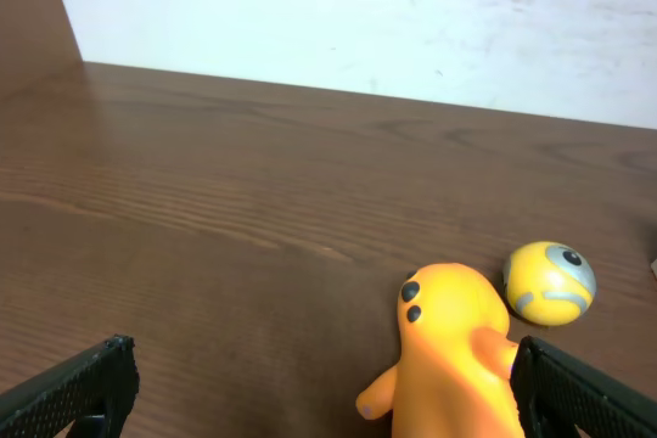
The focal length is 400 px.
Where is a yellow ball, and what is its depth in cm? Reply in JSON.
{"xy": [550, 281], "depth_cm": 25.3}
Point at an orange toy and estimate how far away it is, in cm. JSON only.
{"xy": [444, 389], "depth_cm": 18.8}
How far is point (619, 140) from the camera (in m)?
0.508
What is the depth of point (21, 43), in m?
0.567
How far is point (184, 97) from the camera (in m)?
0.566
